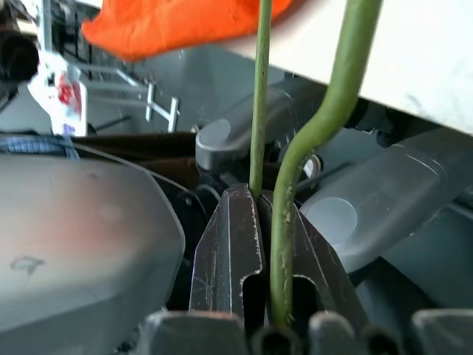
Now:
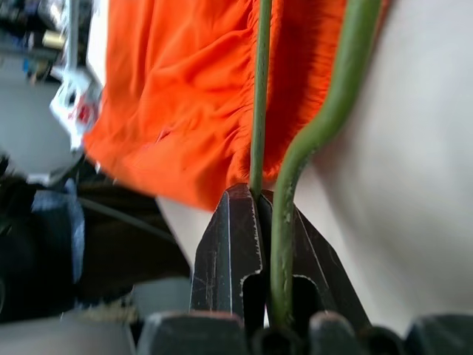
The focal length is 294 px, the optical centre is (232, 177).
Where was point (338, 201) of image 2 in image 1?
out of view
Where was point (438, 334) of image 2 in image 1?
on the gripper
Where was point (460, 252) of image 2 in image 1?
out of view
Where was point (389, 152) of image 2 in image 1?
out of view
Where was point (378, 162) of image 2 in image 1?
out of view
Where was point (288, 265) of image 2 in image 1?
on the gripper
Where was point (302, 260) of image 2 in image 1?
on the gripper
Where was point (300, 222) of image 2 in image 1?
on the gripper
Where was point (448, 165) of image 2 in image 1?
out of view
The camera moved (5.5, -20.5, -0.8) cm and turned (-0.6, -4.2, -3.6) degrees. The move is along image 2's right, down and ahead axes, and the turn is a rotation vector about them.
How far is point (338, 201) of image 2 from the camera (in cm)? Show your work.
Match in image 1: out of view, so can't triangulate
Estimated depth ≈ 12.7 cm
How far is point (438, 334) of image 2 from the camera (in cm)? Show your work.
Match in image 1: it moves with the camera, so can't triangulate
Estimated depth ≈ 4.5 cm
